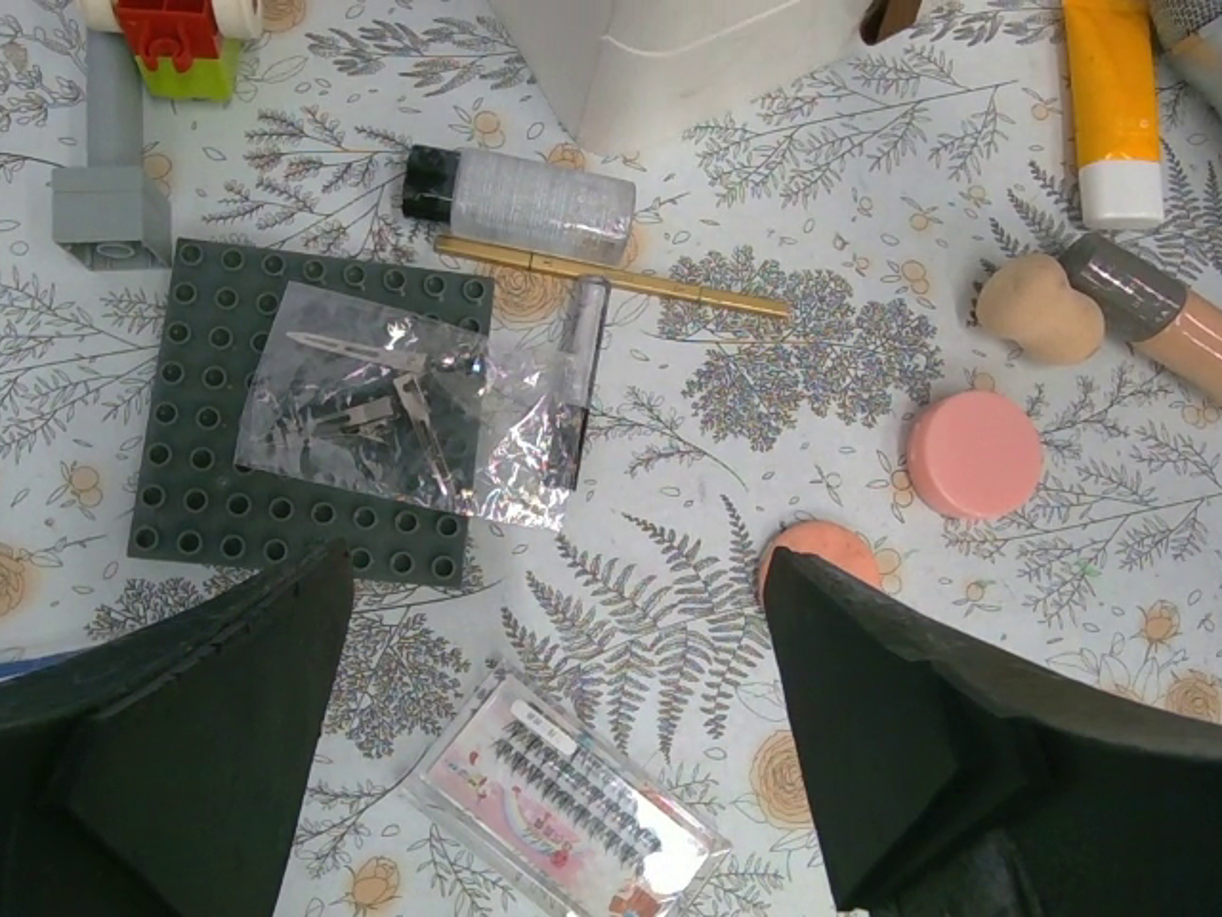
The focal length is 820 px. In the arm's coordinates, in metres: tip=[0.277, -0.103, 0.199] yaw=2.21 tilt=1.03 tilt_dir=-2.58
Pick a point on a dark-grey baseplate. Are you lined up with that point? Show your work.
Dark-grey baseplate: at (222, 514)
Going straight down, the gripper lands at: (500, 584)
Offset right in the image ≈ -0.107 m
Offset up in the image ≈ 0.026 m
Image right, in the arm's axes = (cos(yaw), sin(yaw)) = (cos(2.21), sin(2.21)) = (-0.597, 0.803)
Image up, in the arm's axes = (-sin(yaw), cos(yaw)) = (-0.803, -0.597)
Move = offset right · image right + offset up · image up = -0.107 · (-0.597, 0.803) + 0.026 · (-0.803, -0.597) = (0.043, -0.101) m
Target = tip + move = (0.277, -0.103) + (0.043, -0.101) = (0.320, -0.204) m
Distance to move = √(0.043² + (-0.101)²) = 0.110 m
Lined up (within 0.02 m)? 0.110 ≥ 0.02, so no
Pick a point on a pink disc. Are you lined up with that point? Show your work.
Pink disc: at (976, 440)
Going straight down, the gripper lands at: (500, 584)
Offset right in the image ≈ 0.200 m
Offset up in the image ≈ 0.062 m
Image right, in the arm's axes = (cos(yaw), sin(yaw)) = (cos(2.21), sin(2.21)) = (-0.597, 0.803)
Image up, in the arm's axes = (-sin(yaw), cos(yaw)) = (-0.803, -0.597)
Move = offset right · image right + offset up · image up = 0.200 · (-0.597, 0.803) + 0.062 · (-0.803, -0.597) = (-0.169, 0.124) m
Target = tip + move = (0.277, -0.103) + (-0.169, 0.124) = (0.108, 0.021) m
Distance to move = √((-0.169)² + 0.124²) = 0.210 m
Lined up (within 0.02 m)? 0.210 ≥ 0.02, so no
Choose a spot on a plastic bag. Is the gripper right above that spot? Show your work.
Plastic bag: at (403, 415)
Going straight down, the gripper lands at: (500, 584)
Offset right in the image ≈ -0.039 m
Offset up in the image ≈ 0.064 m
Image right, in the arm's axes = (cos(yaw), sin(yaw)) = (cos(2.21), sin(2.21)) = (-0.597, 0.803)
Image up, in the arm's axes = (-sin(yaw), cos(yaw)) = (-0.803, -0.597)
Move = offset right · image right + offset up · image up = -0.039 · (-0.597, 0.803) + 0.064 · (-0.803, -0.597) = (-0.028, -0.070) m
Target = tip + move = (0.277, -0.103) + (-0.028, -0.070) = (0.249, -0.173) m
Distance to move = √((-0.028)² + (-0.070)²) = 0.075 m
Lined up (within 0.02 m)? 0.075 ≥ 0.02, so no
